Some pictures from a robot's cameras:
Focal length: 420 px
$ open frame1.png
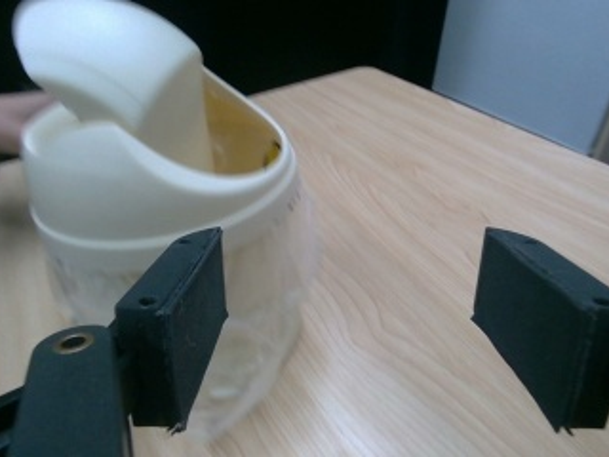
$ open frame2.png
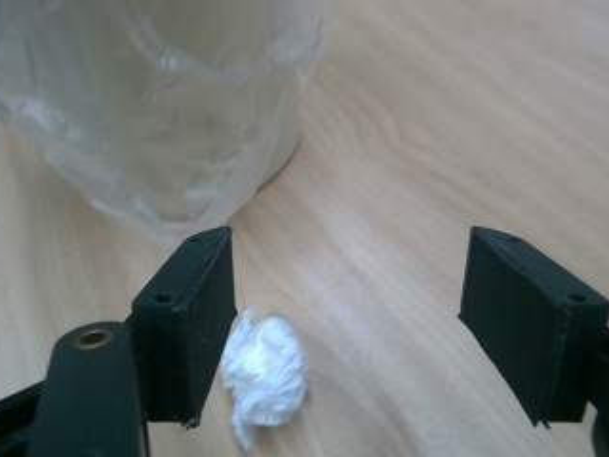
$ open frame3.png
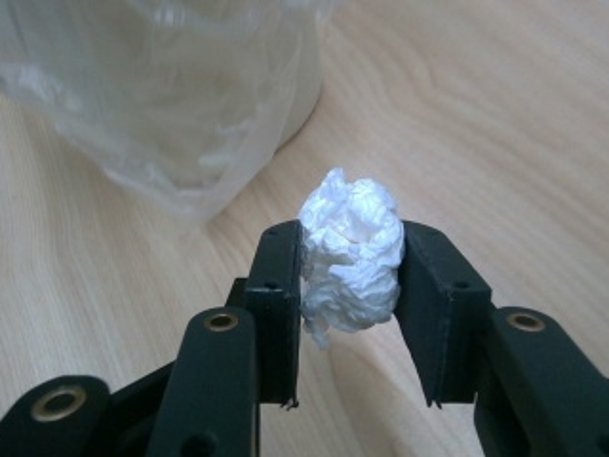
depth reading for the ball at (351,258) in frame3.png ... 3.7 inches
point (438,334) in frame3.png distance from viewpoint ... 3.0 inches
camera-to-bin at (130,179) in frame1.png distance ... 6.4 inches
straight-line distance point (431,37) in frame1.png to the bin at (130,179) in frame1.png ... 64.1 inches
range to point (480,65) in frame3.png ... 8.6 inches
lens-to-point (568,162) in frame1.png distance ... 18.0 inches
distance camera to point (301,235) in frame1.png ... 9.3 inches
